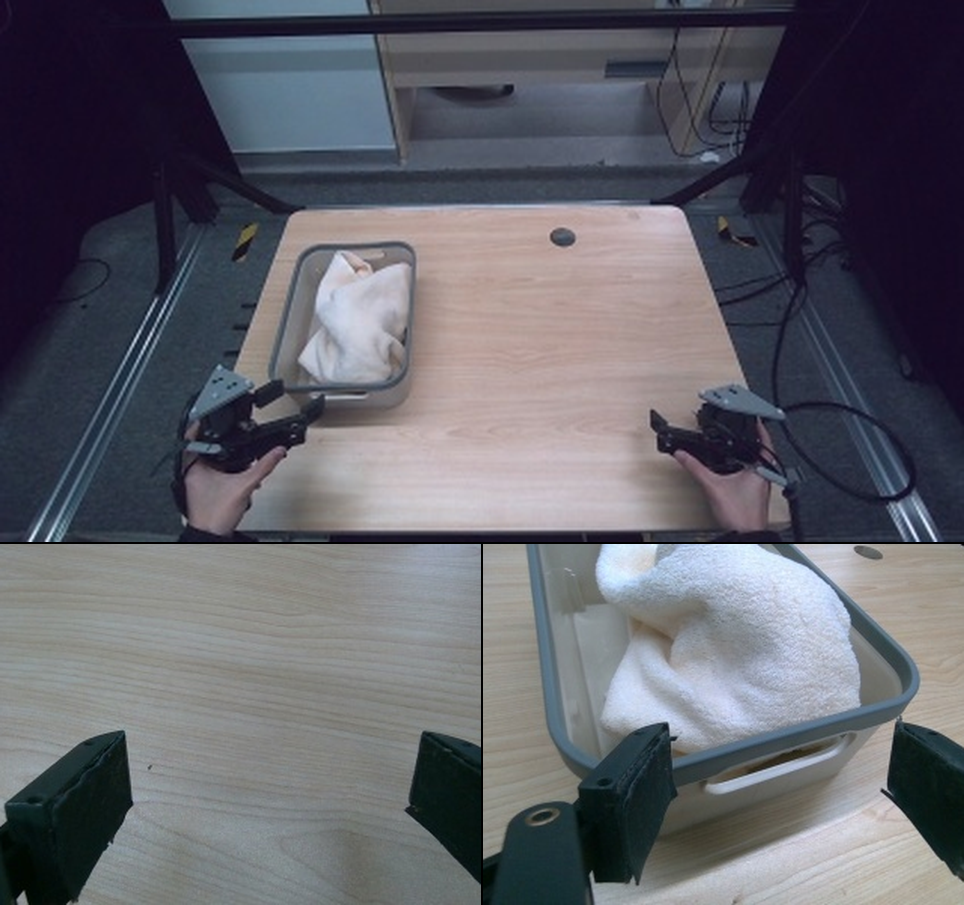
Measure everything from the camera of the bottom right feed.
deeper of the towel seen at (730, 641) and the surface at (900, 606):
surface at (900, 606)
the bin seen at (871, 705) distance from lens (cm):
15.6
farthest of the surface at (754, 726) and the surface at (591, 606):
surface at (591, 606)
range the towel seen at (730, 641) to the surface at (504, 634) (cm):
22.7
estimated depth of the surface at (926, 746) (cm):
7.9
the surface at (504, 634) depth (from camera) (cm):
29.4
depth at the surface at (727, 616) (cm):
16.8
depth of the surface at (760, 776) (cm):
16.8
